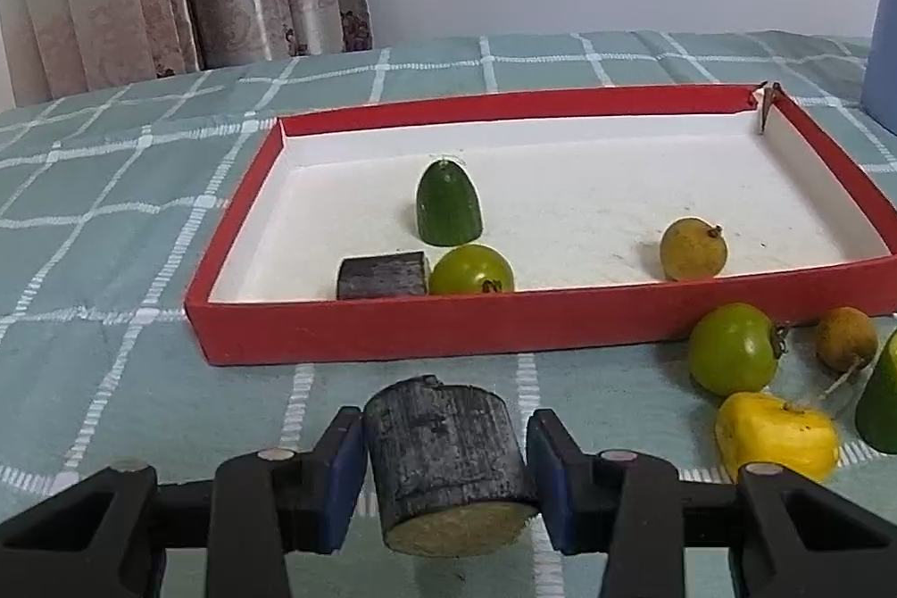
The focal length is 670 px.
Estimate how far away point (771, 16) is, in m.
1.100
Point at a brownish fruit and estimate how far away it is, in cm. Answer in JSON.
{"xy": [693, 247], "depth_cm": 27.6}
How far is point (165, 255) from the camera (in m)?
0.344
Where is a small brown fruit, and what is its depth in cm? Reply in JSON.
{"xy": [846, 340], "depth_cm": 22.5}
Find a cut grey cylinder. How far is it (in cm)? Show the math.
Pixel: (450, 473)
Opposite edges: (374, 480), (519, 452)
Apparent size = √((519 - 374)² + (480 - 452)²) = 148 px
True size ≈ 2.9 cm
Depth = focal length × true size / apparent size = 670 × 2.9 / 148 = 13.1 cm
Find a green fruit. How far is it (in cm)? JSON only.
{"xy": [737, 348], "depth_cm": 22.0}
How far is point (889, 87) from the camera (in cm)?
40.6
